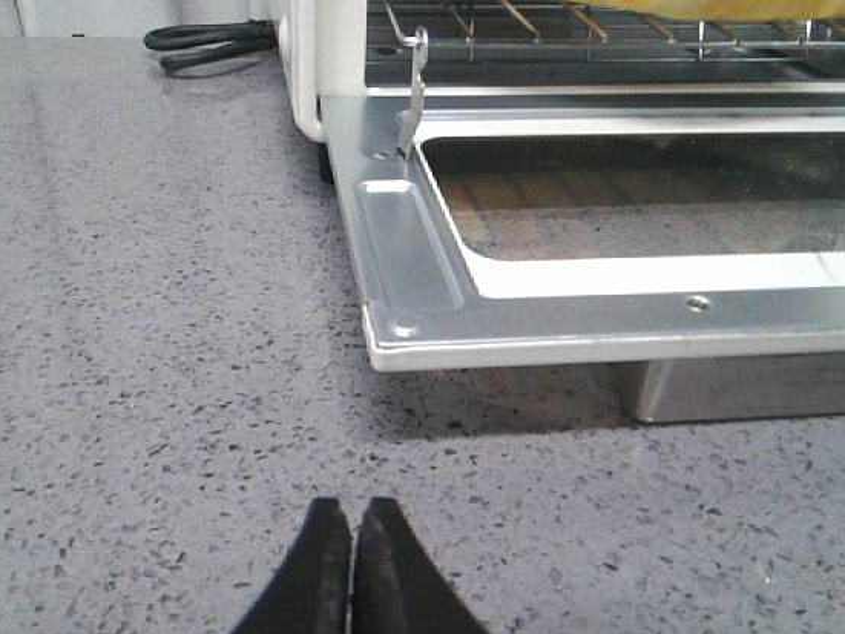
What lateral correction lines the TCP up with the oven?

Right 10.1 centimetres.

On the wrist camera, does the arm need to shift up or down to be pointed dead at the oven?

Up.

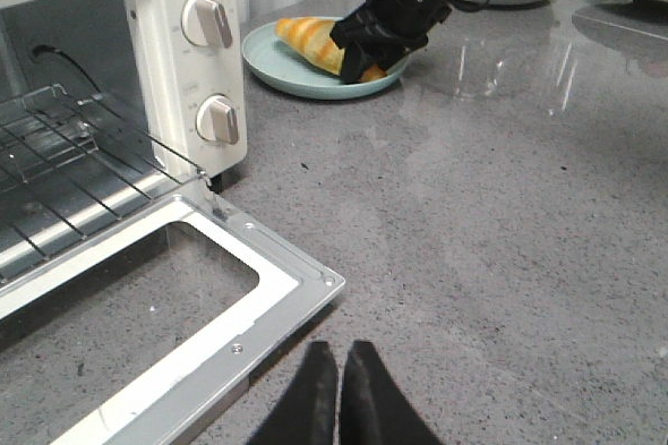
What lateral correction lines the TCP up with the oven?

Left 16.9 centimetres.

